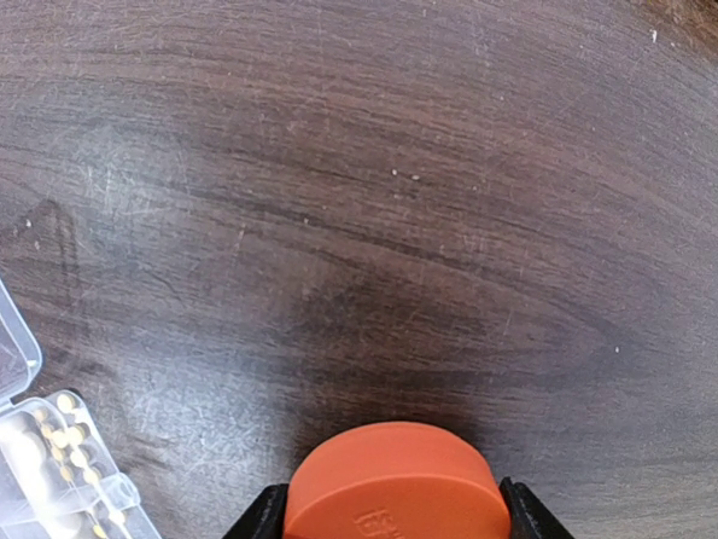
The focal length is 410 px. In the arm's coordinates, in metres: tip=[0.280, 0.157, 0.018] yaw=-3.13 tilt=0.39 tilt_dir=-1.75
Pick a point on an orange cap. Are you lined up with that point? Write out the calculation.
Orange cap: at (392, 500)
Going straight down, the gripper lands at: (396, 506)
Error right in the picture ~ -0.002 m
Error up in the picture ~ 0.014 m
Picture right, in the arm's axes = (cos(yaw), sin(yaw)) = (cos(-3.13), sin(-3.13)) = (-1.000, -0.012)
Picture up, in the arm's axes = (-sin(yaw), cos(yaw)) = (0.012, -1.000)
Move = error right * picture right + error up * picture up = -0.002 * (-1.000, -0.012) + 0.014 * (0.012, -1.000) = (0.002, -0.014) m
Target = tip + move = (0.280, 0.157) + (0.002, -0.014) = (0.282, 0.143) m
Distance to move = sqrt(0.002**2 + (-0.014)**2) = 0.014 m
Lined up (within 0.02 m)? 0.014 < 0.02, so yes
